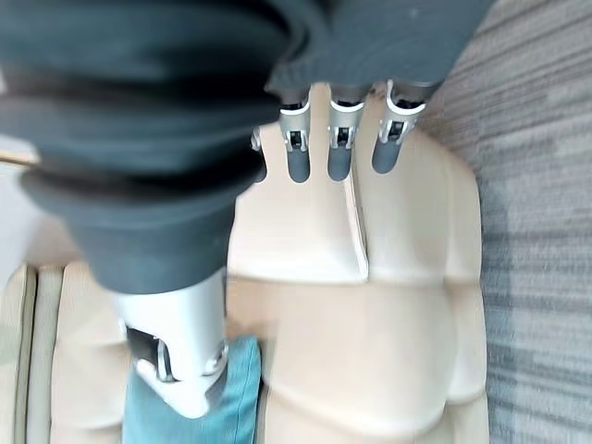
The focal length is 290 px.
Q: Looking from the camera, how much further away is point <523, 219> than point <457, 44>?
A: 49.2 cm
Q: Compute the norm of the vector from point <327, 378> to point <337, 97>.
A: 37.4 cm
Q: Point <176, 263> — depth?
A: 5.5 cm
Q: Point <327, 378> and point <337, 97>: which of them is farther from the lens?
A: point <327, 378>
